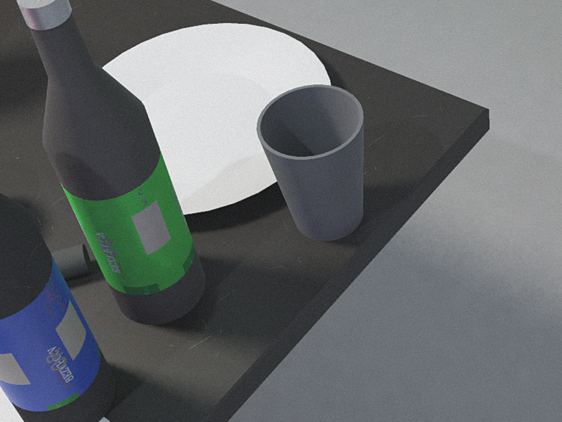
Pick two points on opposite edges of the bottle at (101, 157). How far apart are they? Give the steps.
Actual size ≈ 7.3 cm
Edges: (57, 174), (155, 138)
Apparent size = sqrt((155 - 57)^2 + (174 - 138)^2) = 104 px
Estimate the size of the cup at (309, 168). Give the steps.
Actual size ≈ 12.8 cm
Edges: (309, 85), (309, 238)
Apparent size = 238 - 85 = 153 px
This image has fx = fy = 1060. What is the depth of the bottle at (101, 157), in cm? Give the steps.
Depth = focal length * actual size / apparent size = 1060 * 7.3 / 104 = 74.4 cm
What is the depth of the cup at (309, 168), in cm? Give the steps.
Depth = focal length * actual size / apparent size = 1060 * 12.8 / 153 = 88.7 cm
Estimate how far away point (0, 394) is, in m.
0.835
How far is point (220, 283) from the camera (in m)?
0.873
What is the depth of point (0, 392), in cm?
83.6
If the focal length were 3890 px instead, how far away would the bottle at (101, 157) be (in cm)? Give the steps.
Depth = focal length * actual size / apparent size = 3890 * 7.3 / 104 = 273.0 cm
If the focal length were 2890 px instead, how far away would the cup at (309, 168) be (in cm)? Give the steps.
Depth = focal length * actual size / apparent size = 2890 * 12.8 / 153 = 241.8 cm
